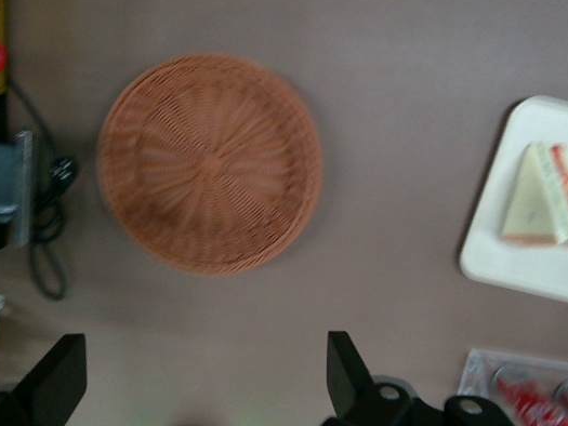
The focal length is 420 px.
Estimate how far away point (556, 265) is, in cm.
60.0
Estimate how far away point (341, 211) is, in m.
0.602
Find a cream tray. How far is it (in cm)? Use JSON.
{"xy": [524, 265], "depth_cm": 60.2}
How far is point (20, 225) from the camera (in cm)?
54.1
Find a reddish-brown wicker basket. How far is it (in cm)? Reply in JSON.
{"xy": [211, 163], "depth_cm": 58.1}
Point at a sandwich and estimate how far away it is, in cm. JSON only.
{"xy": [545, 197], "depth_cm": 53.1}
